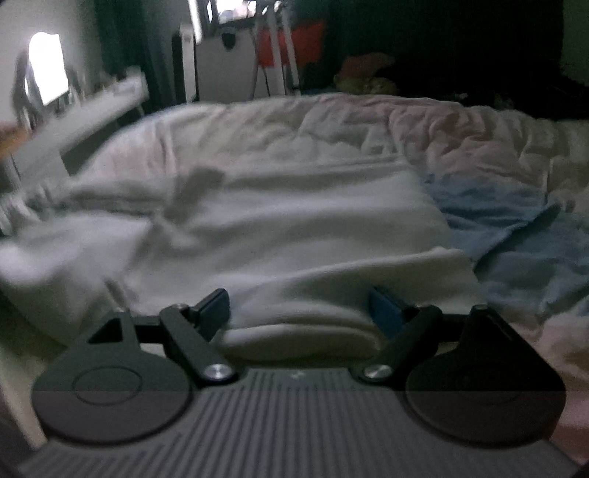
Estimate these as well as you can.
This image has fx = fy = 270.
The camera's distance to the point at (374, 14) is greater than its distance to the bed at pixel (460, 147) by 69 cm.
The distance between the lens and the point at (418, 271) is 14 cm.
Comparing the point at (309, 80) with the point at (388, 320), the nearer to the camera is the point at (388, 320).
